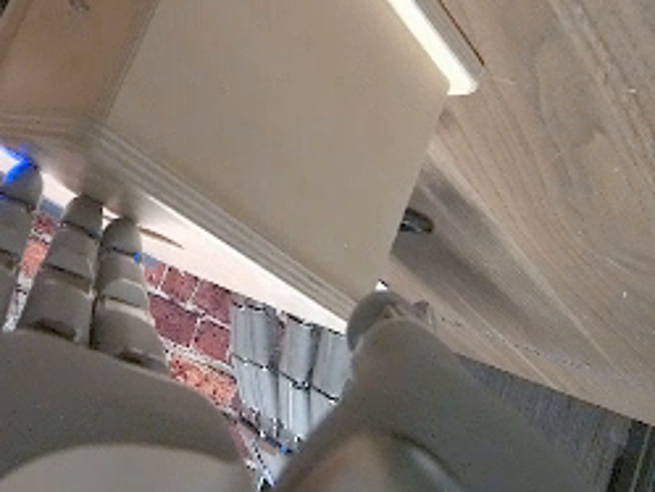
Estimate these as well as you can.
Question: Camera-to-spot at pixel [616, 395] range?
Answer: 81.9 centimeters

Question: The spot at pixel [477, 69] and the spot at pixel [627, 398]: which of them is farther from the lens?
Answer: the spot at pixel [627, 398]

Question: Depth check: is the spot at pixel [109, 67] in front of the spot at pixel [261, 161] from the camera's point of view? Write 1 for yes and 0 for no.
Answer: 1

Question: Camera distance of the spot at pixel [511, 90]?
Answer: 26.1 centimeters

